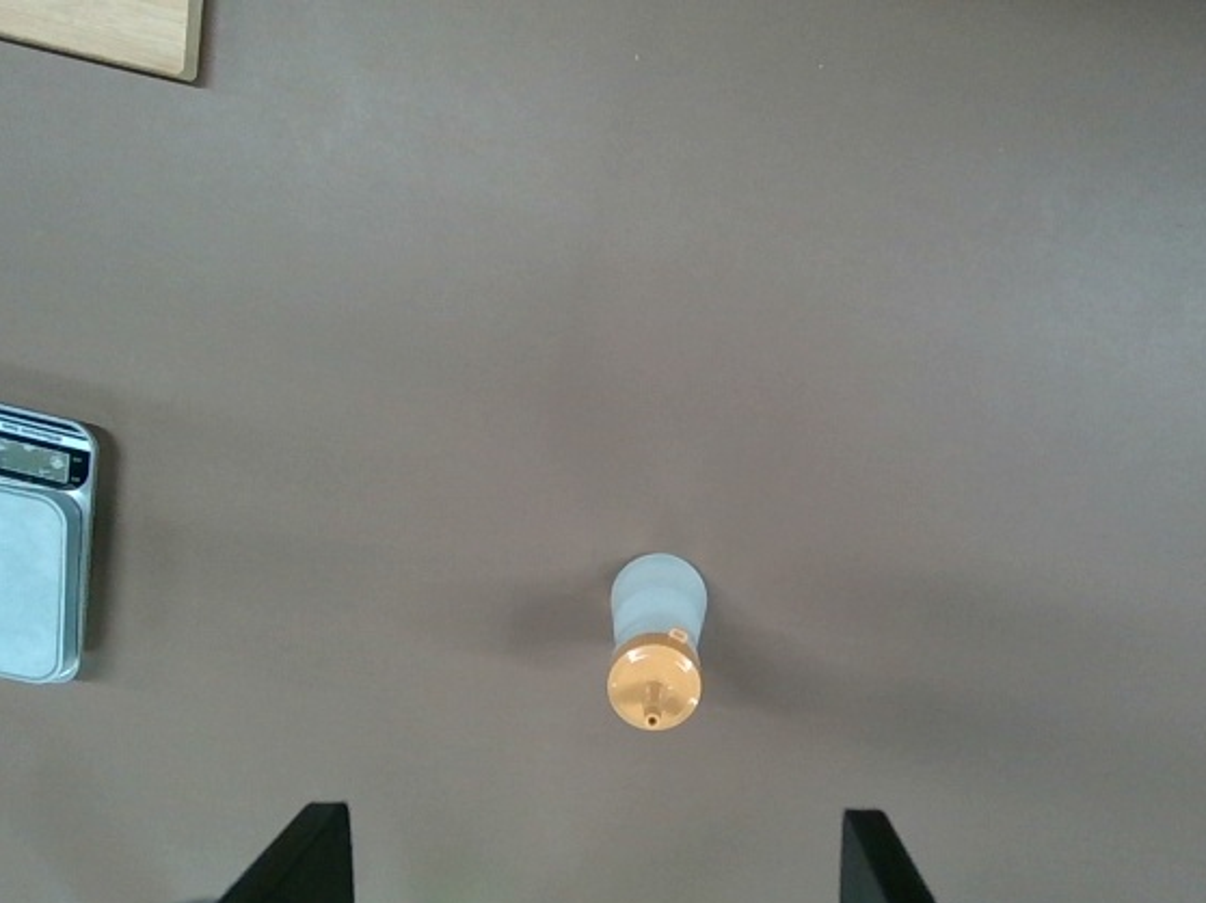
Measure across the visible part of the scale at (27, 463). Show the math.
Real size ≈ 19.8 cm
Edge pixels: (29, 411), (29, 681)
Size in the image = 681 - 411 = 270 px
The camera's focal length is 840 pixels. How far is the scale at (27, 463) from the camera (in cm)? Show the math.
Depth = focal length × real size / size in the image = 840 × 19.8 / 270 = 61.6 cm
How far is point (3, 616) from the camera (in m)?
0.597
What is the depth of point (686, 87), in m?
0.540
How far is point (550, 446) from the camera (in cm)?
59.9
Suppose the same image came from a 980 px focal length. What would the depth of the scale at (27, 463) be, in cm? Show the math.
Depth = focal length × real size / size in the image = 980 × 19.8 / 270 = 71.9 cm
